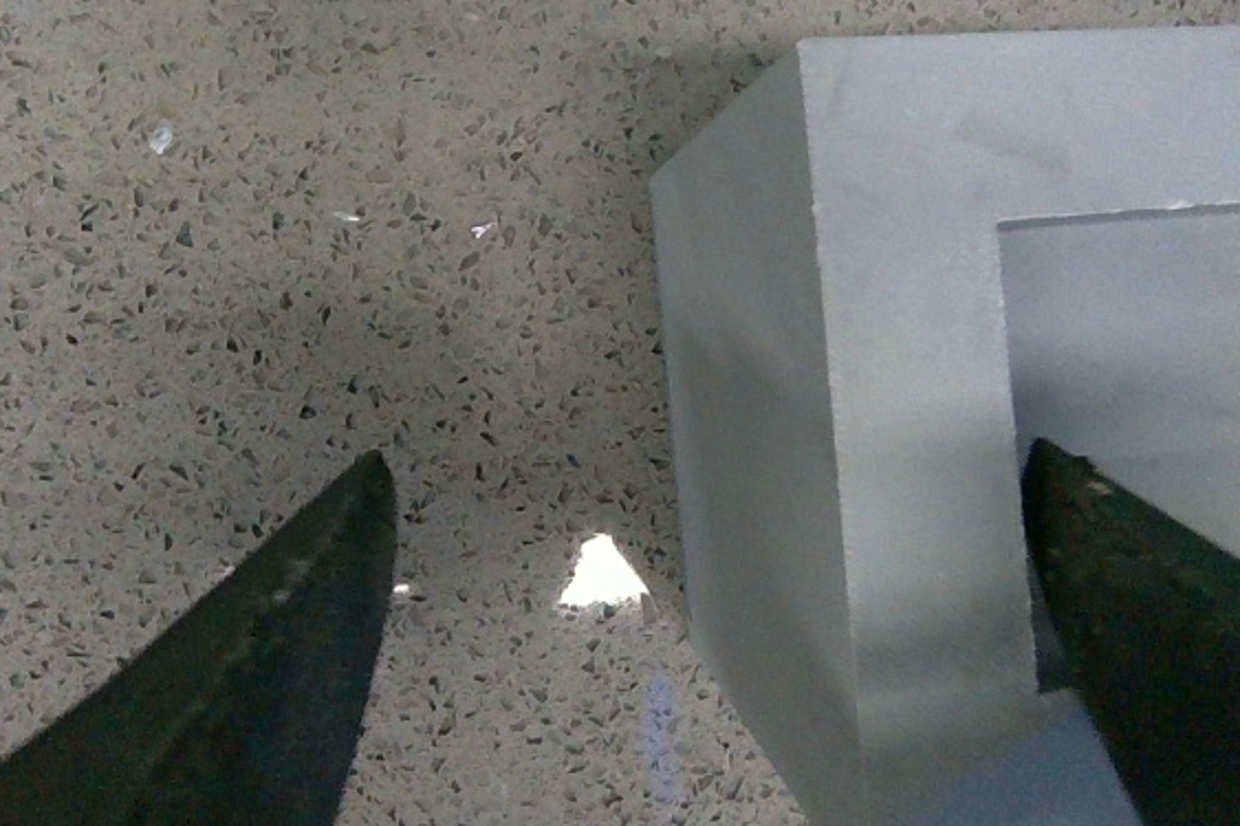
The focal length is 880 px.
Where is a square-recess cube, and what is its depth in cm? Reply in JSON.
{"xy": [943, 250], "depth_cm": 8.9}
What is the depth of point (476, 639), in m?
0.155
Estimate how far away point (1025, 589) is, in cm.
8.9
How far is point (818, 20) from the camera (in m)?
0.172
